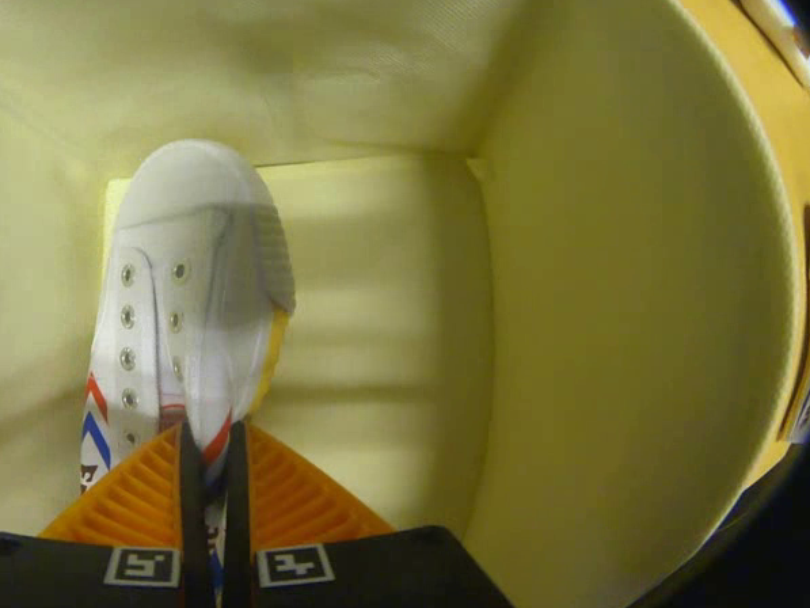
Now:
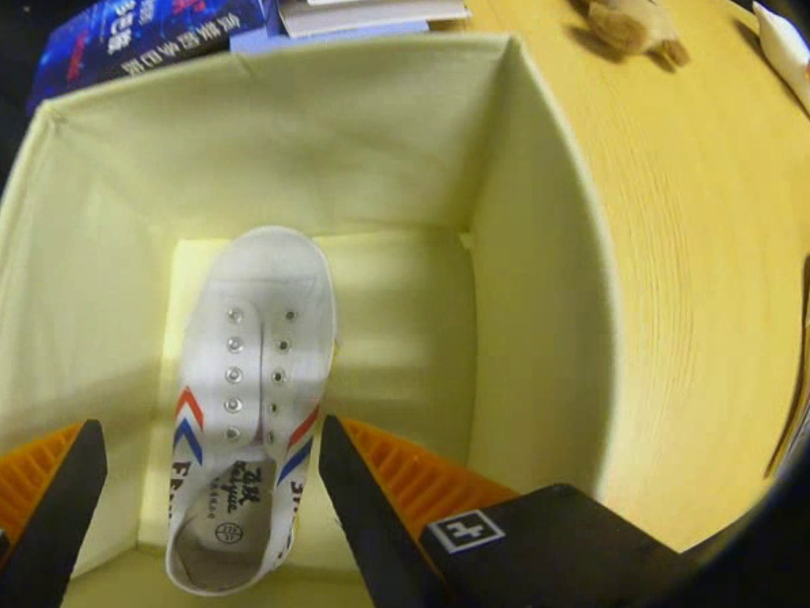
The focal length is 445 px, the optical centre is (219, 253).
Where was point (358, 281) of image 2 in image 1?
[337, 221]
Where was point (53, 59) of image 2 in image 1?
out of view
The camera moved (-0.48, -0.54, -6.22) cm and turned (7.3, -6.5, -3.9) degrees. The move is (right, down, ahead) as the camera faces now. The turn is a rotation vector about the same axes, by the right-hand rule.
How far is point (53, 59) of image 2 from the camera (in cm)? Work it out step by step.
In image 1: out of view, so can't triangulate
Depth ≈ 44.9 cm
